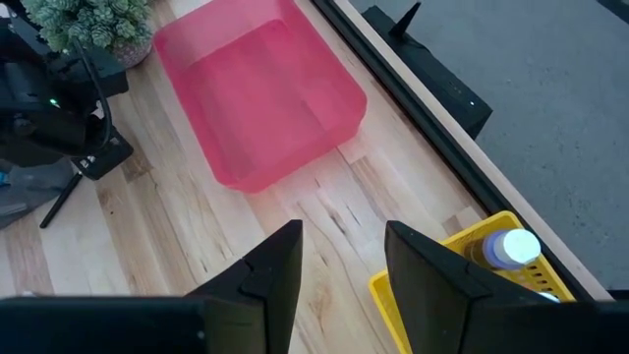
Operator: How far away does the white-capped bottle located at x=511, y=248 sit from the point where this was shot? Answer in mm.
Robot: 251 mm
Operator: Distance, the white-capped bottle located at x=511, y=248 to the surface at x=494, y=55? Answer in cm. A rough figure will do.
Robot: 140 cm
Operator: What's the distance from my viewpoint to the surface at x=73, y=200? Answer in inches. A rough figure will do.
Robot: 17 in
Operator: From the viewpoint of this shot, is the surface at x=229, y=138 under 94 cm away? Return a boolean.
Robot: true
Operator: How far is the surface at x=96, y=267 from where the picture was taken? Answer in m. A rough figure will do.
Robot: 0.40 m
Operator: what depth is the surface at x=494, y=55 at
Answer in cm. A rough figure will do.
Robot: 137 cm
